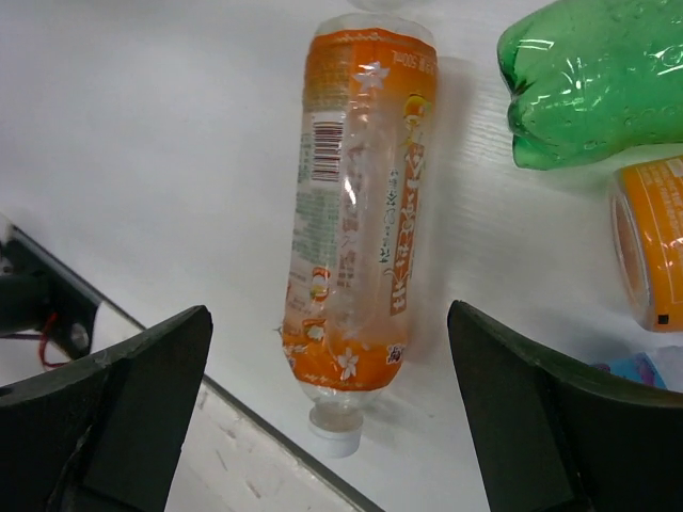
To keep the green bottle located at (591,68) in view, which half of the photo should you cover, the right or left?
left

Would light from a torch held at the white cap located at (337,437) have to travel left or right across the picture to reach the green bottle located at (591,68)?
right

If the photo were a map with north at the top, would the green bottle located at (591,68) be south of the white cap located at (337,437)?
no

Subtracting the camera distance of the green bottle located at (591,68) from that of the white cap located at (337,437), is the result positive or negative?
positive

